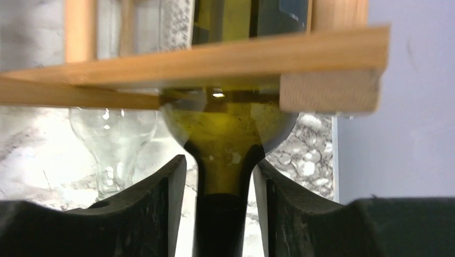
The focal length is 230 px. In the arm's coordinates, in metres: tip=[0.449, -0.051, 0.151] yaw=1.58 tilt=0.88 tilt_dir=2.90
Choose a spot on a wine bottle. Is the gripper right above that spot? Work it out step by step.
Wine bottle: at (228, 123)
Spot straight below the gripper: (220, 159)
Offset right in the picture ≈ -0.008 m, ignoring height (the point only appears right of the landing spot because of the viewpoint)
Offset up in the picture ≈ 0.023 m
Picture right, in the arm's axes = (cos(yaw), sin(yaw)) = (cos(1.58), sin(1.58)) = (-0.009, 1.000)
Picture up, in the arm's axes = (-sin(yaw), cos(yaw)) = (-1.000, -0.009)
Move = offset right × picture right + offset up × picture up = -0.008 × (-0.009, 1.000) + 0.023 × (-1.000, -0.009) = (-0.023, -0.008) m
Goal = tip + move = (0.449, -0.051) + (-0.023, -0.008) = (0.426, -0.059) m
Distance to move = √((-0.023)² + (-0.008)²) = 0.024 m
Lined up (within 0.02 m)? 0.024 ≥ 0.02, so no
